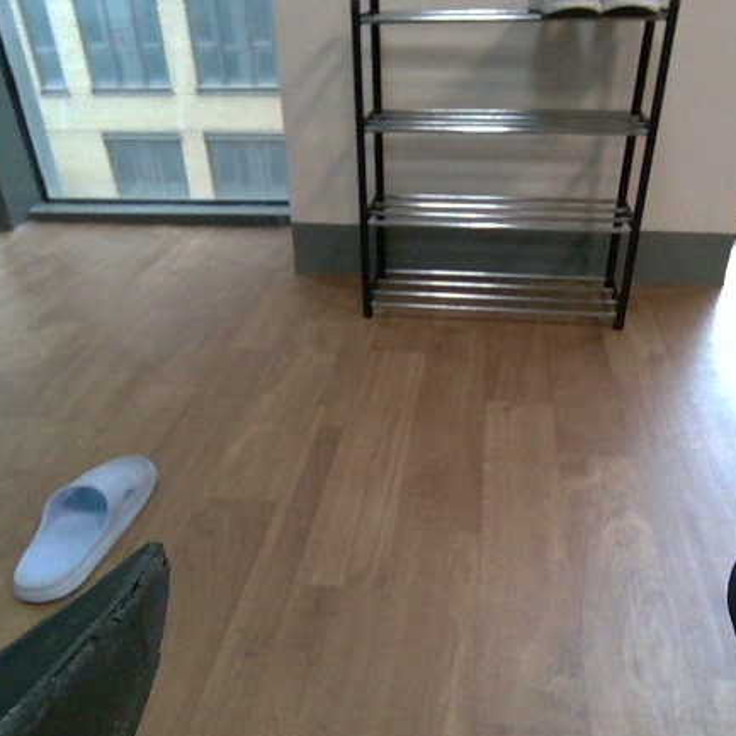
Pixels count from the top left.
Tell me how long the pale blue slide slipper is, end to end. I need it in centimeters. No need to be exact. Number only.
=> 23
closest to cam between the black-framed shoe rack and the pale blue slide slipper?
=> pale blue slide slipper
